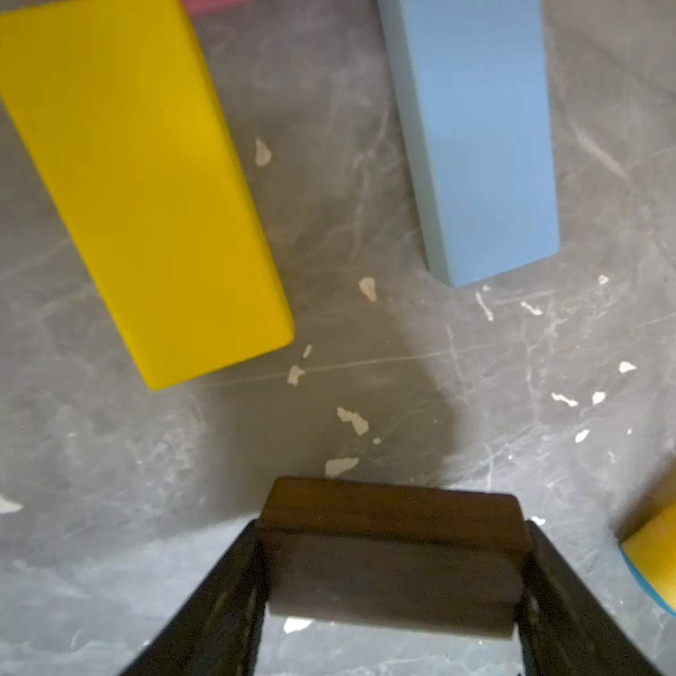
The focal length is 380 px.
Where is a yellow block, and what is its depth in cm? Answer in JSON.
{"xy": [96, 69], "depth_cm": 6.1}
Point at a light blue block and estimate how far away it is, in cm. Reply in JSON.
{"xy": [465, 48], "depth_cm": 7.3}
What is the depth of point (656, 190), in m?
0.109
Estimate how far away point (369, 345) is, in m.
0.101
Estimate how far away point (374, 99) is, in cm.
8.5
